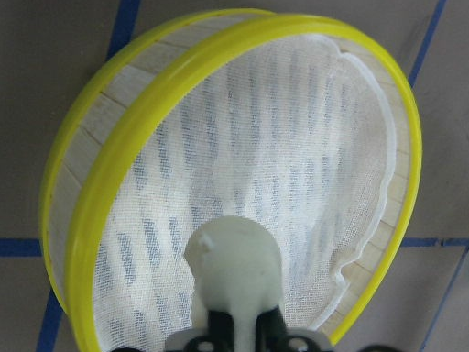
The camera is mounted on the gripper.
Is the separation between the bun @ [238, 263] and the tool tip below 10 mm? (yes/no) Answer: No.
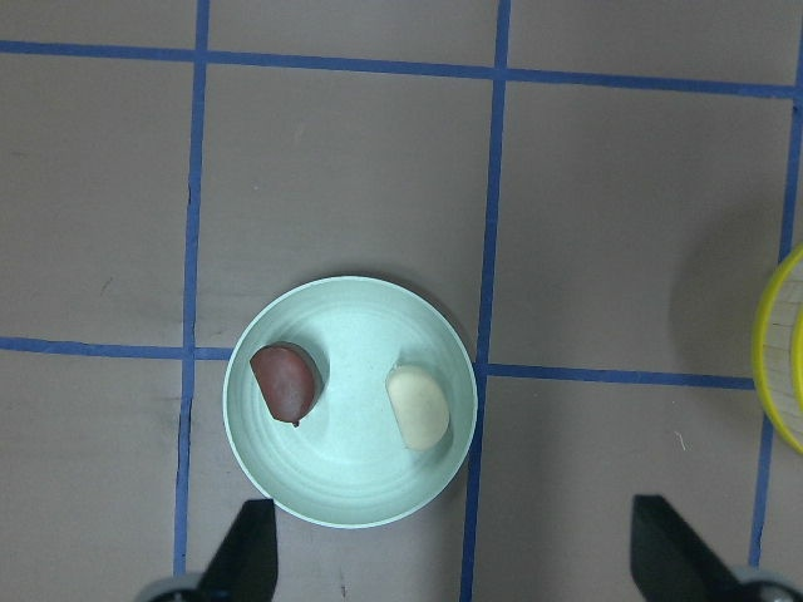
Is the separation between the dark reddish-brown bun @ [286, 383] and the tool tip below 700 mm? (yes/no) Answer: Yes.
